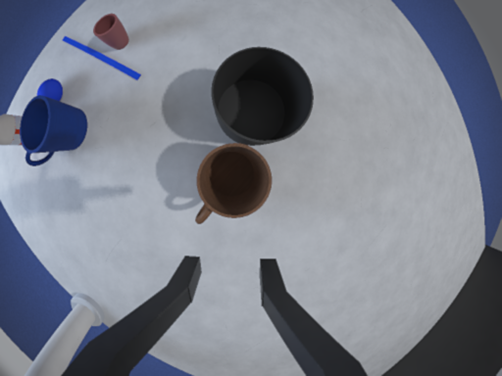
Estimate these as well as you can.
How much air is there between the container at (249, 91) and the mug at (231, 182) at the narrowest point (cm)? 0.5
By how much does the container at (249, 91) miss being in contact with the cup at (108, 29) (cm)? 20.1
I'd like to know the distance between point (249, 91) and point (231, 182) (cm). 14.5
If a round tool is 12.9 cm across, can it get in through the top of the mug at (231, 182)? No
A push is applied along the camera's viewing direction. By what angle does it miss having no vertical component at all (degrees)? 78
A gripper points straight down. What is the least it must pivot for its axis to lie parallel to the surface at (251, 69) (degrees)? 1
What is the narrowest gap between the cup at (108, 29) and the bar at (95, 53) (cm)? 1.8
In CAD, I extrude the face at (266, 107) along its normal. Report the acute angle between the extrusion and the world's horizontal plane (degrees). 90
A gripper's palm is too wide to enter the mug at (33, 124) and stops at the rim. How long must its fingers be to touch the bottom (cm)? 10.0
